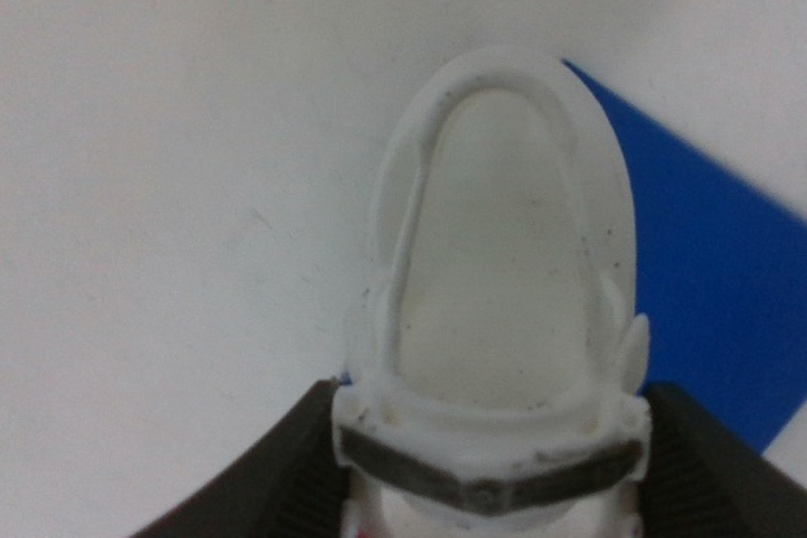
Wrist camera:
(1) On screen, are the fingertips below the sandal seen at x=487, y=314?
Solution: yes
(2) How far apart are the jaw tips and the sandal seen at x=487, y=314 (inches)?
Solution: 1.5
